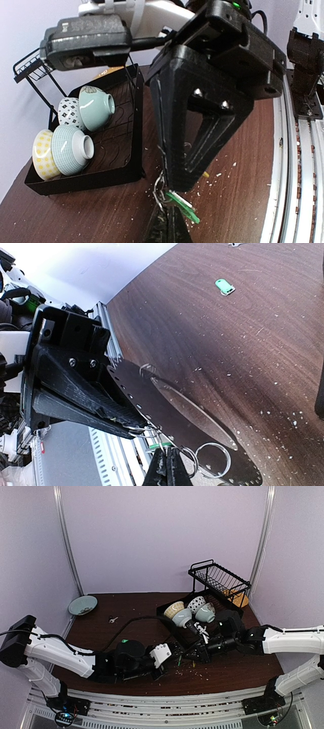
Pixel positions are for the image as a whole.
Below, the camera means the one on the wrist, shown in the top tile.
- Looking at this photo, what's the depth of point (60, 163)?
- 27.8 cm
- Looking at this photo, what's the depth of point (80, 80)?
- 65.8 cm
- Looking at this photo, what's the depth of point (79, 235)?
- 24.6 cm
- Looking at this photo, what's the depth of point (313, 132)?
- 24.7 cm
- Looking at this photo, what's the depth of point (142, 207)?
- 26.1 cm
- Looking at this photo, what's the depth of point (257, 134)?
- 29.2 cm
